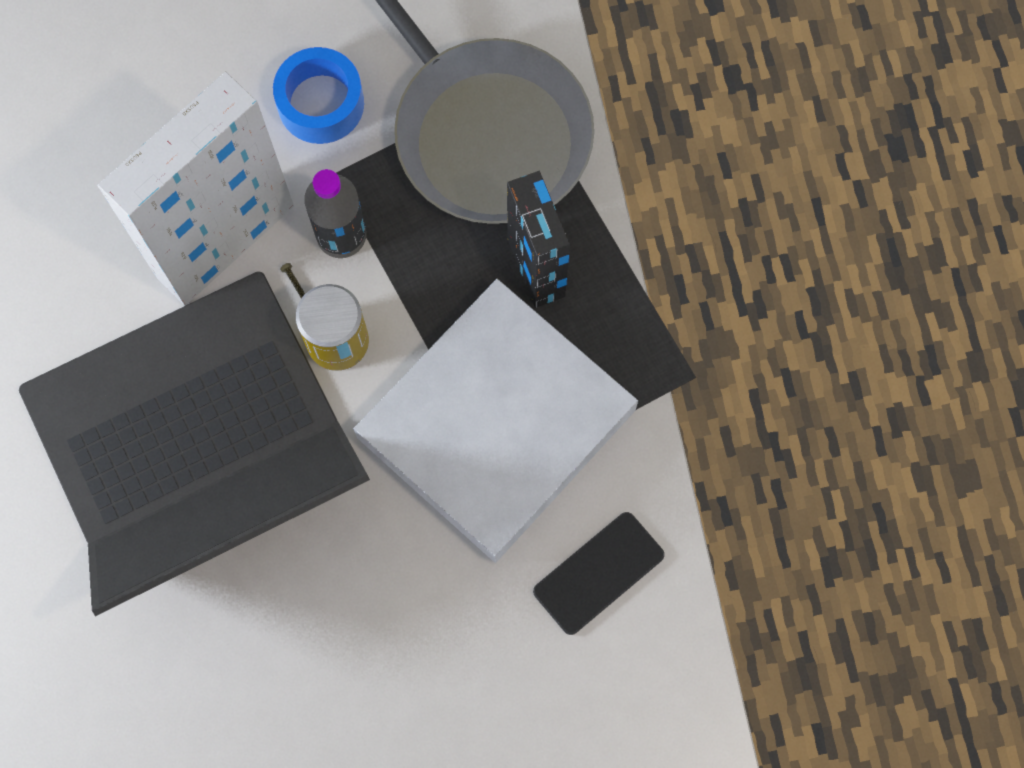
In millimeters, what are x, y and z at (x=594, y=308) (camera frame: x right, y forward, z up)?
(98, 2022, 90)

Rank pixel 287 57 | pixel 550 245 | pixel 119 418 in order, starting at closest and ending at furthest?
pixel 550 245 → pixel 119 418 → pixel 287 57

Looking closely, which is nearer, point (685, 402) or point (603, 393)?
point (603, 393)

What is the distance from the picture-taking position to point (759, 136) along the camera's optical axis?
9.782 feet

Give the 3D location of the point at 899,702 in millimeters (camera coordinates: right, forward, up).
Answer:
(623, 2728, -512)

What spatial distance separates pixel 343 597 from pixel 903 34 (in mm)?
1659

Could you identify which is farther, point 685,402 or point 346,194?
point 685,402

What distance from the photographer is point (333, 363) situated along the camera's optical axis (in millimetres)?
1969

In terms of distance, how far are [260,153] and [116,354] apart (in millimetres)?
318

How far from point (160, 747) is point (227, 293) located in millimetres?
531

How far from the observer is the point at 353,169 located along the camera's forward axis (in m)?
2.068

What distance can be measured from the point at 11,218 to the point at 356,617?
646 millimetres

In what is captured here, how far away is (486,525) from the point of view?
190.3 centimetres

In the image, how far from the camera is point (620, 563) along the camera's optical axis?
6.352 feet

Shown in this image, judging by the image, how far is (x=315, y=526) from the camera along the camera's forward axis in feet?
6.418

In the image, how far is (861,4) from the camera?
3.047 m

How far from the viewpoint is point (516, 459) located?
1.922 meters

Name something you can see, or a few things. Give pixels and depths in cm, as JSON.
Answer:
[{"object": "bottle", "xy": [335, 214], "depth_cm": 191.4}]
